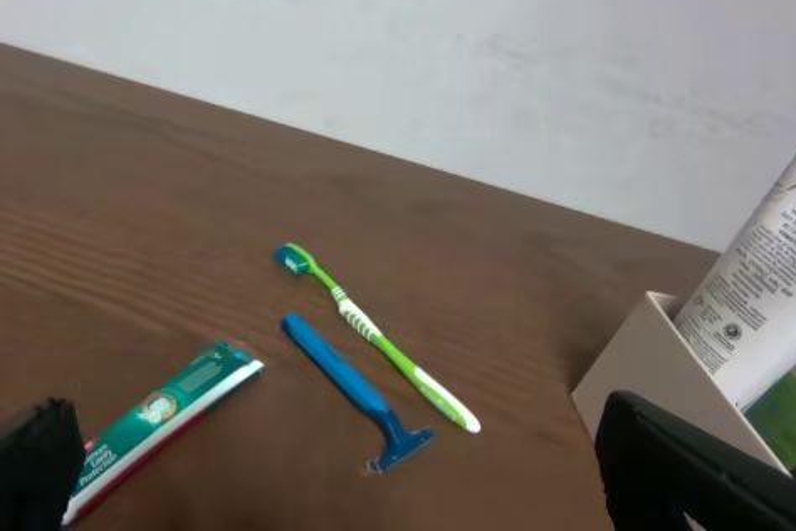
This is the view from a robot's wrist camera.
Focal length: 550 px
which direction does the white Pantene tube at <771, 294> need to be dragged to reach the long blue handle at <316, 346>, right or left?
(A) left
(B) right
A
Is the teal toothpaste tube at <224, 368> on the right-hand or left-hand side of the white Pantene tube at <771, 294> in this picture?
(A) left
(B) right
A
